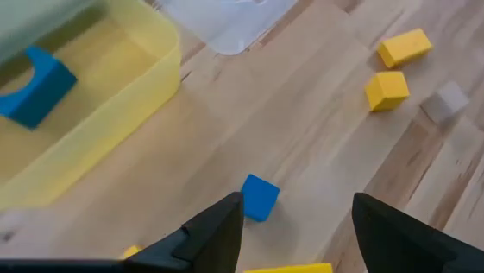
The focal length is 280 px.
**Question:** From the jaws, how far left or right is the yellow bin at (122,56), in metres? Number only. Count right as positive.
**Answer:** -0.167

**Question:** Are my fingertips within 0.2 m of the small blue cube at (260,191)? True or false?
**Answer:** true

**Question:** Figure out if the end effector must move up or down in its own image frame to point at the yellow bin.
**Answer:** up

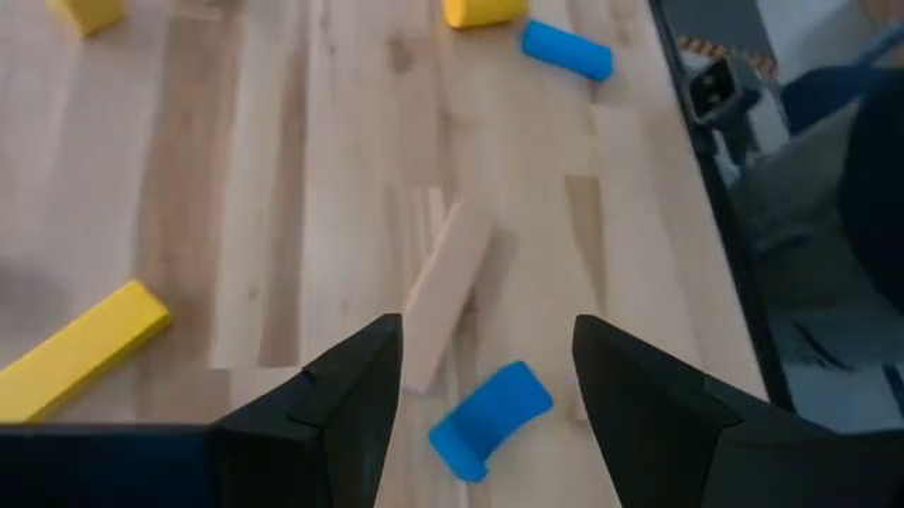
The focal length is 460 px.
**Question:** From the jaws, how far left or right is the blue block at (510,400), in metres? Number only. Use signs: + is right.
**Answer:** +0.020

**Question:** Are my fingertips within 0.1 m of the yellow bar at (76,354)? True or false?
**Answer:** false

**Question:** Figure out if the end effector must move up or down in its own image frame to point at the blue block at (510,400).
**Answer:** down

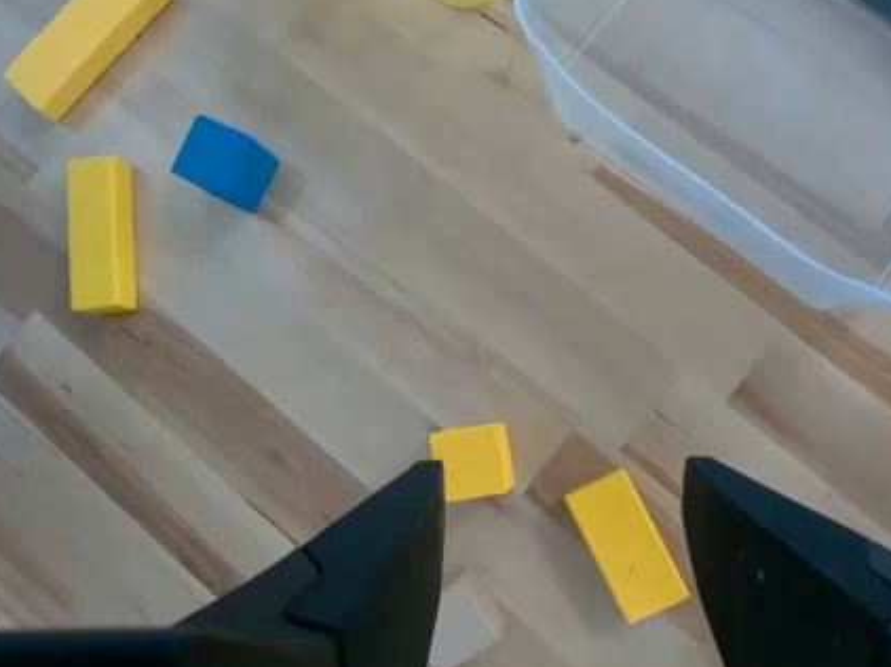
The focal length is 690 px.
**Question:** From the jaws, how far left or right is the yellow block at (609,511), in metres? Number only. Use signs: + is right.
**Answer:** +0.032

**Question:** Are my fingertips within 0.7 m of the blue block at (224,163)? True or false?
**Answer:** true

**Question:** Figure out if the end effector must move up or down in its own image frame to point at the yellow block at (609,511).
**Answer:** down

